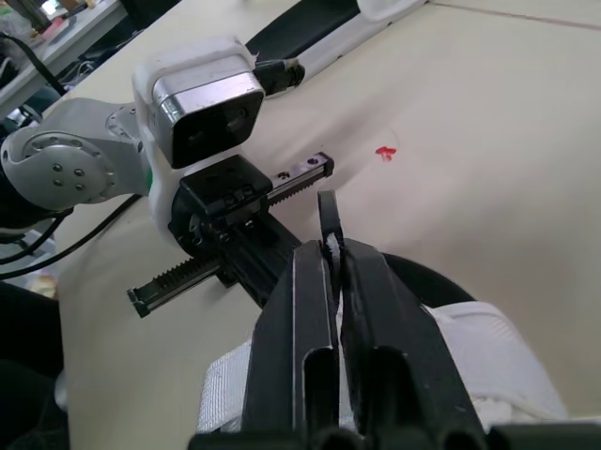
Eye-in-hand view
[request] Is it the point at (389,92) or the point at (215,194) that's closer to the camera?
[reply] That would be the point at (215,194).
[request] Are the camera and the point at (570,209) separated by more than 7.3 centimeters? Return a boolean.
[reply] true
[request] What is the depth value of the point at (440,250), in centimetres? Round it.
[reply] Looks like 18 centimeters.
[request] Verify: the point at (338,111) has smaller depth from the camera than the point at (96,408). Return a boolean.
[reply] false
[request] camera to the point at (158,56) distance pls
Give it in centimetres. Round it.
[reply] The camera is 14 centimeters from the point at (158,56).
